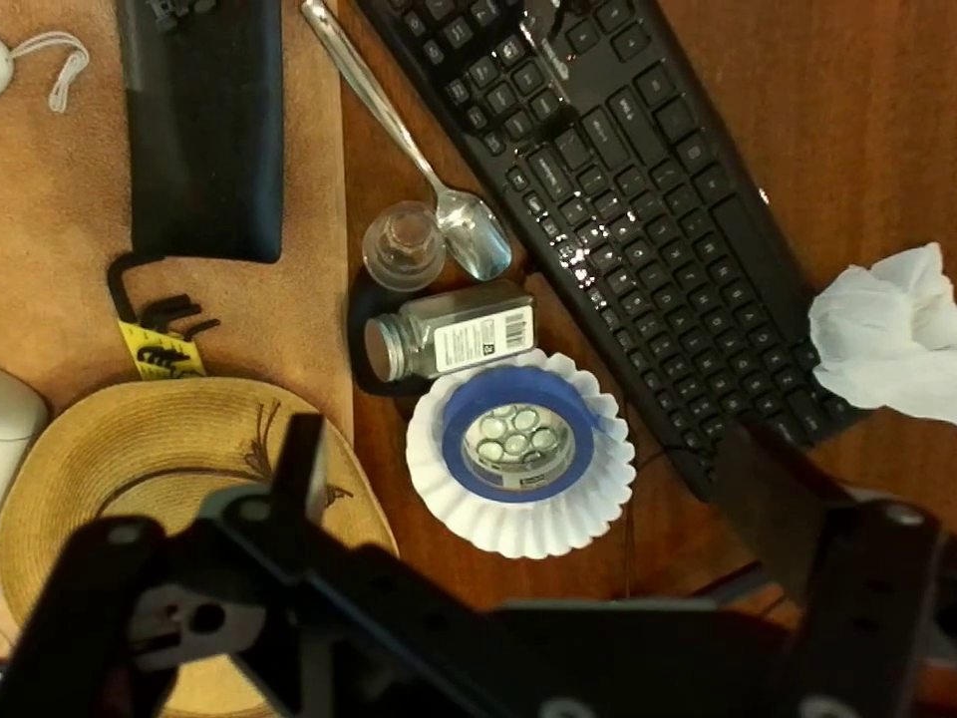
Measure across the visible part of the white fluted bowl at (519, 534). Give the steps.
Actual size ≈ 16.0 cm
Edge pixels: (417, 491), (628, 429)
Apparent size = √((628 − 417)² + (491 − 429)²) = 220 px
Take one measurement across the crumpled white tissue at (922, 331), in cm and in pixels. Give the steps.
Actual size ≈ 10.4 cm
Edge pixels: (901, 413), (942, 254)
Apparent size = √((942 − 901)² + (413 − 254)²) = 164 px
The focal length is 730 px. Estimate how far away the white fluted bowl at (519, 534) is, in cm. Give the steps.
Depth = focal length × actual size / apparent size = 730 × 16.0 / 220 = 53.1 cm
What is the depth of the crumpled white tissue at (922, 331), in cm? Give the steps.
Depth = focal length × actual size / apparent size = 730 × 10.4 / 164 = 46.3 cm
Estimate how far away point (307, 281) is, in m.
0.524
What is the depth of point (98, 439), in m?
0.543
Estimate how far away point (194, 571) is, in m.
0.110
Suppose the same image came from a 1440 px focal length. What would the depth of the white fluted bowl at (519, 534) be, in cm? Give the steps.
Depth = focal length × actual size / apparent size = 1440 × 16.0 / 220 = 104.7 cm
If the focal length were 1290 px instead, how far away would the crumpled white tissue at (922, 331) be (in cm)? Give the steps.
Depth = focal length × actual size / apparent size = 1290 × 10.4 / 164 = 81.8 cm
